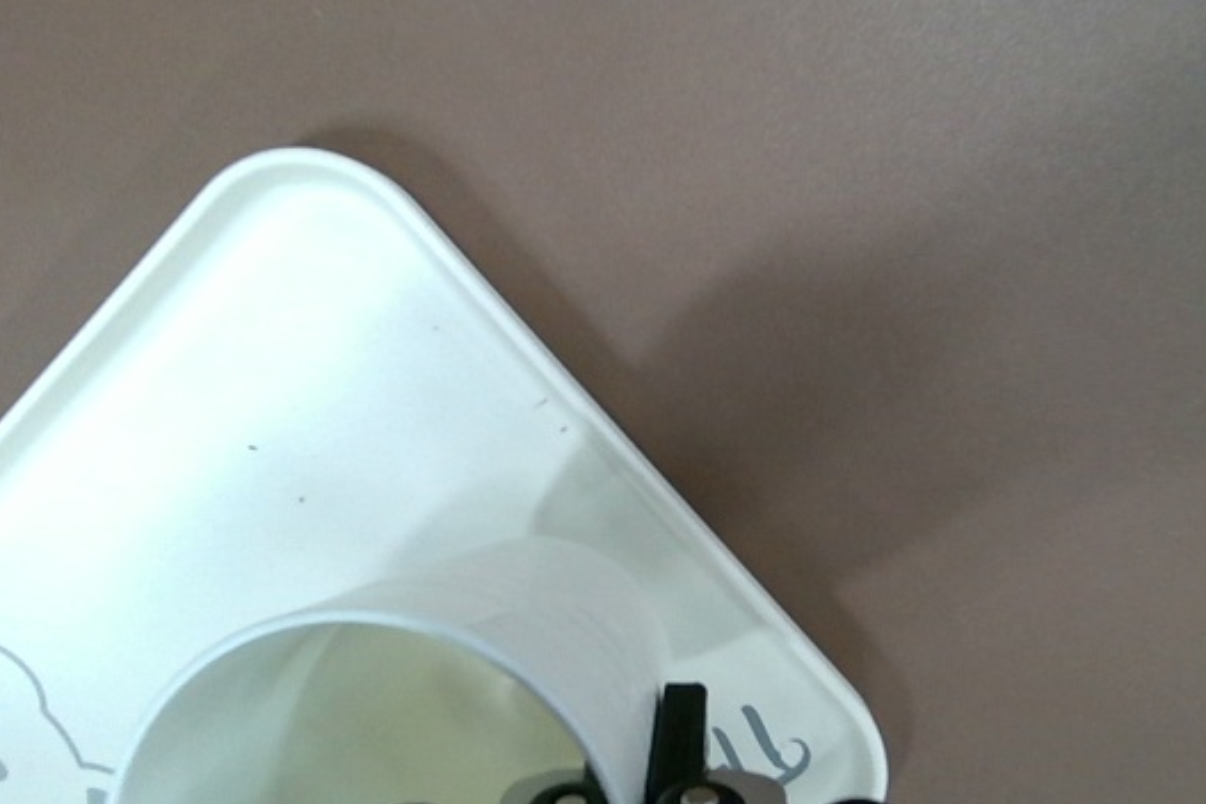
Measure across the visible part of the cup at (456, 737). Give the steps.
True size ~ 7.4 cm
Edges: (136, 742), (650, 735)
Size in the image = sqrt((650 - 136)**2 + (742 - 735)**2) = 514 px
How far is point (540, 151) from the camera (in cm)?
20.1
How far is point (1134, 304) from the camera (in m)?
0.193
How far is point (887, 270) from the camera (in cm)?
19.8
